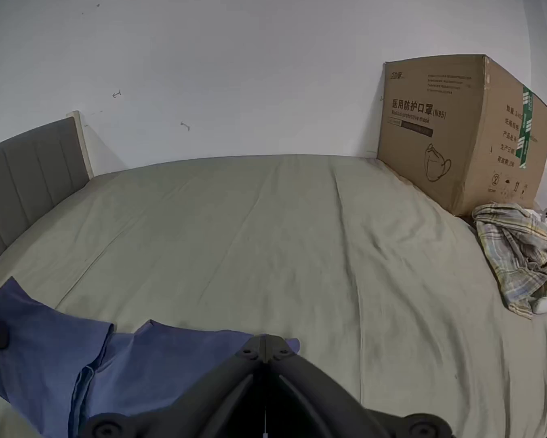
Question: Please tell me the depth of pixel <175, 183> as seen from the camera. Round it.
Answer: around 0.74 metres

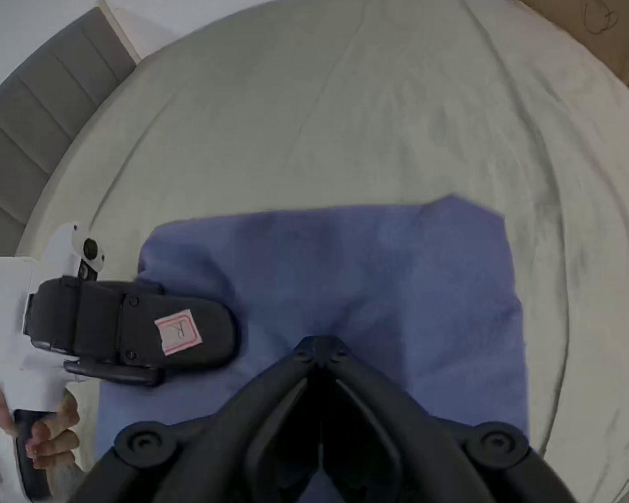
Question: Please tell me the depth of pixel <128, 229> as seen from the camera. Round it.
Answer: around 0.22 metres

